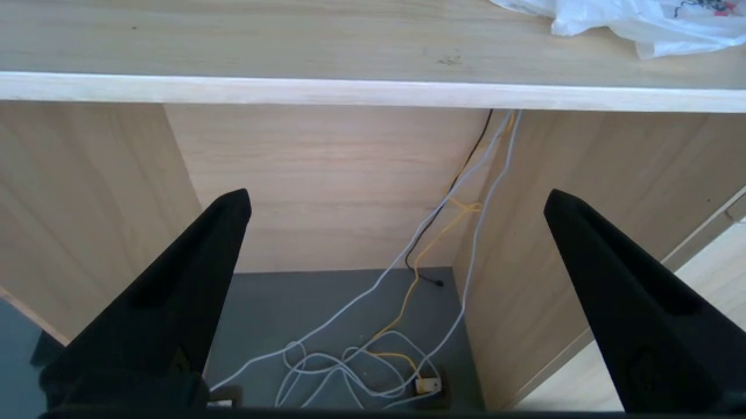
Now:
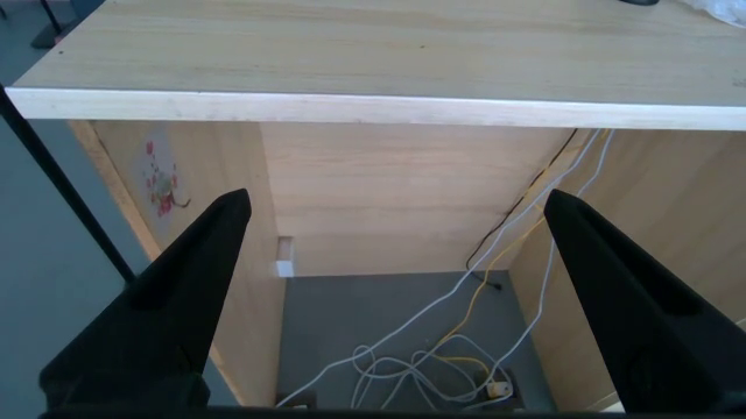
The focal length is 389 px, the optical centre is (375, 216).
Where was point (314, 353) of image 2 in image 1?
[245, 347]
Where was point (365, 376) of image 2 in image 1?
[293, 371]
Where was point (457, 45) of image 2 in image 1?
[138, 25]
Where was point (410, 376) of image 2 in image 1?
[339, 372]
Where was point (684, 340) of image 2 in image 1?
on the gripper
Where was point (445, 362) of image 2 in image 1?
[376, 358]
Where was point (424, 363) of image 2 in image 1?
[355, 359]
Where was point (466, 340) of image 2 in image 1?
[401, 336]
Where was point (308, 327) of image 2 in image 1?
[243, 322]
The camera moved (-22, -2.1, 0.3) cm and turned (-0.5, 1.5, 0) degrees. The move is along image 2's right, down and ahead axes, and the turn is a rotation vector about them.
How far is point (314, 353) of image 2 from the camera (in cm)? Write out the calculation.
Match in image 1: (245, 347)
Lens distortion: small
Corrected for the turn = (245, 347) rotated by (0.5, -1.5, 0) degrees = (234, 344)
Shift in x = 234 - 314 = -80 px
Pixels from centre = 234 - 375 = -141 px
Depth = (focal length · move right - pixels from centre · move ahead) / shift = (389 · (-22) - (-141) · 0.3) / (-80) = (-8558 - (-42.3)) / (-80) = -8515.7 / (-80) = 106.4 cm
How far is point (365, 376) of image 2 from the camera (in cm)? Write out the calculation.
Match in image 1: (293, 371)
Lens distortion: small
Corrected for the turn = (293, 371) rotated by (0.5, -1.5, 0) degrees = (283, 368)
Shift in x = 283 - 365 = -82 px
Pixels from centre = 283 - 375 = -92 px
Depth = (focal length · move right - pixels from centre · move ahead) / shift = (389 · (-22) - (-92) · 0.3) / (-82) = (-8558 - (-27.6)) / (-82) = -8530.4 / (-82) = 104.0 cm
